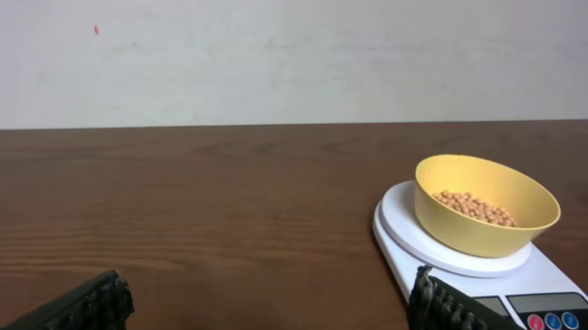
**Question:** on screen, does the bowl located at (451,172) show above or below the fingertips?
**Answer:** Above.

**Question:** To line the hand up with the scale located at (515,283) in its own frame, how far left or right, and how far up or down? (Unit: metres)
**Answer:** right by 0.213 / down by 0.132

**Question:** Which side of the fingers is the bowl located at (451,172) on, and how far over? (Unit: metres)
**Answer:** right by 0.193

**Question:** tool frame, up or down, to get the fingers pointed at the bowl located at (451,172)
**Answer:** down

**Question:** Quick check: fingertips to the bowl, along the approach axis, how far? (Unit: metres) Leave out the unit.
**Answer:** 0.242

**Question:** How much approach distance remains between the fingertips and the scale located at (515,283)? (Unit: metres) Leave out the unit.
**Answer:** 0.141

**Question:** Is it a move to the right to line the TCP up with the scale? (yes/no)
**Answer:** Yes.

